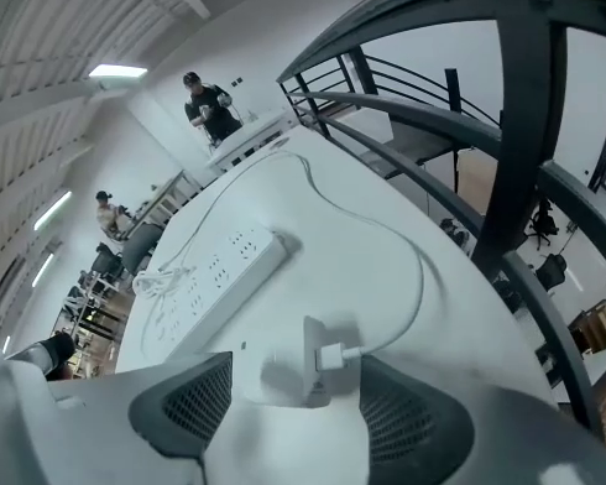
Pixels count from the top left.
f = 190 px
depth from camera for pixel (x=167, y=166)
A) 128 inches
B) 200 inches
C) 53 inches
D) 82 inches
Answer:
A)
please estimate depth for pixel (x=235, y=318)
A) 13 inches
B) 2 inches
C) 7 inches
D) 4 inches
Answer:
C)
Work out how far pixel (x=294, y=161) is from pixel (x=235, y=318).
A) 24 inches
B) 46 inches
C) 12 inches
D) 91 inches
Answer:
C)
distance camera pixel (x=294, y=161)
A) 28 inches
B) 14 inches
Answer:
B)
